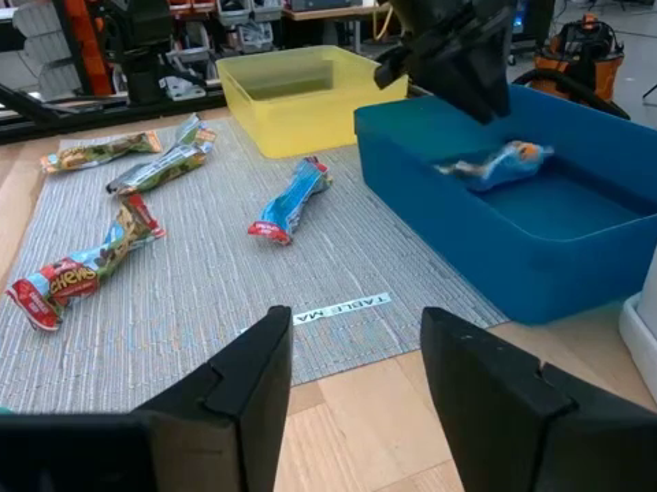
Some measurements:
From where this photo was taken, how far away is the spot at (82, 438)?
~34 millimetres
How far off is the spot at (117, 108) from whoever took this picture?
~653 millimetres
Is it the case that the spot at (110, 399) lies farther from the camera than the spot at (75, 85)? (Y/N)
N
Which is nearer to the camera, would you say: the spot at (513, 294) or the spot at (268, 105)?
the spot at (513, 294)
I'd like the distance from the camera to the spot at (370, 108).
~416 millimetres
